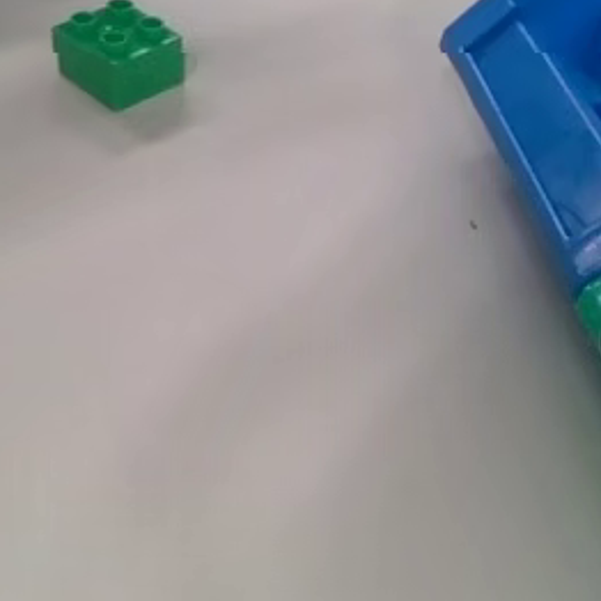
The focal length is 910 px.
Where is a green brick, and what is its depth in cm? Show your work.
Location: (120, 51)
Opposite edges: (63, 74), (177, 33)
Size in pixels = sqrt((177 - 63)^2 + (74 - 33)^2) = 121 px
Actual size: about 4.1 cm
Distance from the camera = focal length * actual size / size in pixels = 910 * 4.1 / 121 = 30.8 cm
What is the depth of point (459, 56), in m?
0.284
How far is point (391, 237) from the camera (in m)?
0.264
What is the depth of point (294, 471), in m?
0.206
